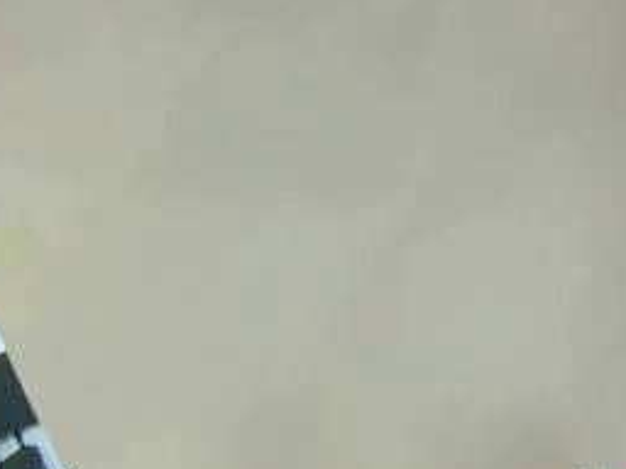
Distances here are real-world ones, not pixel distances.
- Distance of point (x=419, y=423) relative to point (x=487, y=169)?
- Roughly 12.8 cm
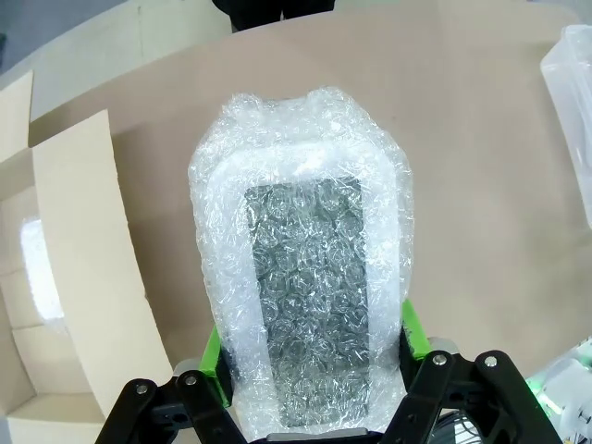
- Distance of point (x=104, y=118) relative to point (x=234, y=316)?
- Roughly 29.8 cm
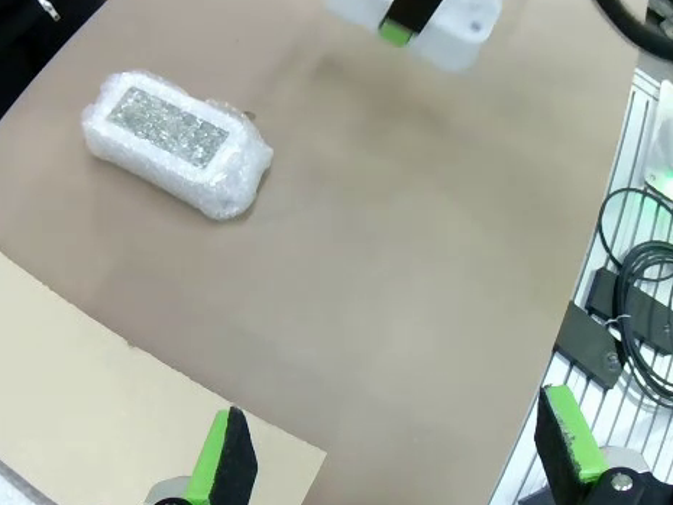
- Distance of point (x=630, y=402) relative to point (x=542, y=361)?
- Roughly 25.9 cm
